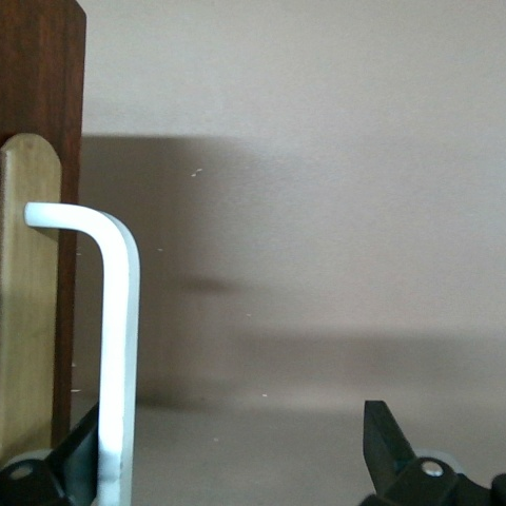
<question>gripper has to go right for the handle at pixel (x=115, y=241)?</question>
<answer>No.</answer>
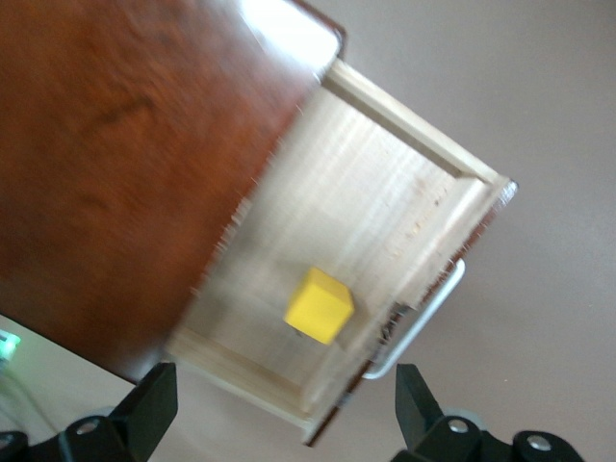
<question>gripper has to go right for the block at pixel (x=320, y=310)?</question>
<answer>Yes.</answer>
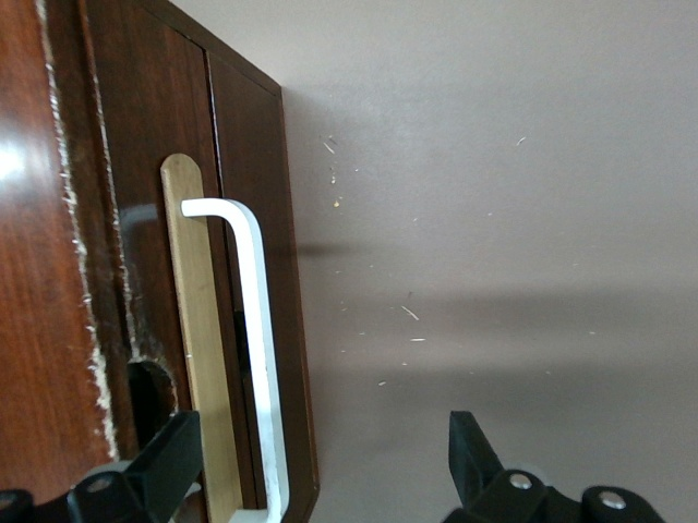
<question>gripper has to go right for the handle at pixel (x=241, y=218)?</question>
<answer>No.</answer>
